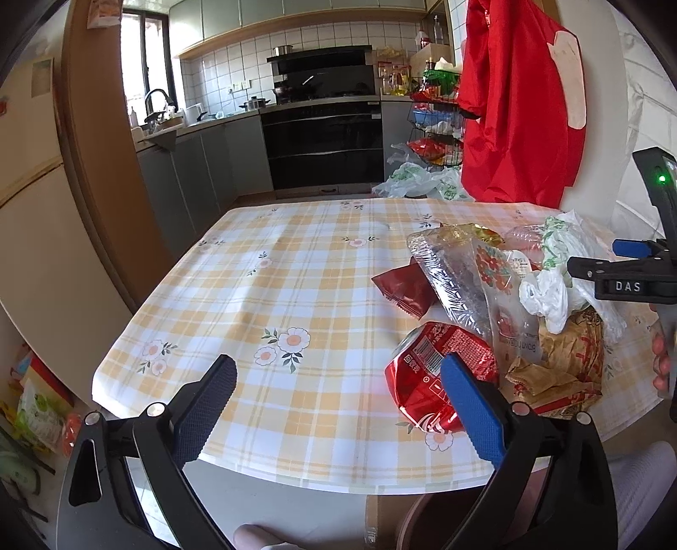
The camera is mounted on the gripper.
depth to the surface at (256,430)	8.2 inches
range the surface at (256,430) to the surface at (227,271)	11.4 inches
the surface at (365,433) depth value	7.9 inches
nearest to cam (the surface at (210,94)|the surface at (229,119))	The surface at (229,119)
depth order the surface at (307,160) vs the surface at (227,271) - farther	The surface at (307,160)
